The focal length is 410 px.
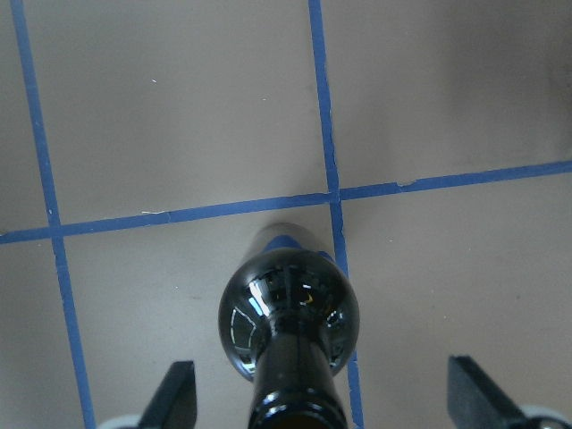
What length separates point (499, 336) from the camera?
14.52 inches

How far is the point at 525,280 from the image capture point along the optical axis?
1.195 feet

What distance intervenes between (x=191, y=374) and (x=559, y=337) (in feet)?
1.193

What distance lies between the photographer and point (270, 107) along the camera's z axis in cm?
34.7

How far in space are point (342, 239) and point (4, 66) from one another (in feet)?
1.049

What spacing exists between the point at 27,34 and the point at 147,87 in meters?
0.107

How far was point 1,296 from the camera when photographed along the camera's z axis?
0.360 meters

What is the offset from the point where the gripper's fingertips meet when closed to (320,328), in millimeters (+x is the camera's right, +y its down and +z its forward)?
(2, -9, 23)

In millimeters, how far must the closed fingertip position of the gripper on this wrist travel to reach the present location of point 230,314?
60

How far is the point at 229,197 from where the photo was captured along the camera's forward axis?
1.162 feet

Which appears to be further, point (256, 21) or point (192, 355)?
point (192, 355)

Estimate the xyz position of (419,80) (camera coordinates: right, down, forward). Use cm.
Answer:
(10.8, -11.0, 34.6)

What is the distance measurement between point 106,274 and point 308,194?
0.189 m

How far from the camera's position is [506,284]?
1.196 ft

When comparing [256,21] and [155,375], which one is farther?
[155,375]

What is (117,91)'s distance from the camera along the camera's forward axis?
1.130 feet

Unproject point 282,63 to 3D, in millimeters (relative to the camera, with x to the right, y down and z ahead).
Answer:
(-7, -123, 344)

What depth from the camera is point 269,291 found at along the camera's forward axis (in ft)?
0.635

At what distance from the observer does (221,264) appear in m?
0.360

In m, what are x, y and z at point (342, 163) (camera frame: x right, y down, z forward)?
(0.044, -0.042, 0.352)

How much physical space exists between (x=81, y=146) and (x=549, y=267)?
418mm

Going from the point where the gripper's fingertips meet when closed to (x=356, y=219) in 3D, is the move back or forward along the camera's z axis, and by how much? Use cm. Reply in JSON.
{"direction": "forward", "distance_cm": 19.8}

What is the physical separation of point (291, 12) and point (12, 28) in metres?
0.231

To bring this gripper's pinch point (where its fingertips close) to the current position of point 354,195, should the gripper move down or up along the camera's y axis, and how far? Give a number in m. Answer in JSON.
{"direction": "up", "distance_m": 0.074}

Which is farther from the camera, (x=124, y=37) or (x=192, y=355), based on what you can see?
(x=192, y=355)
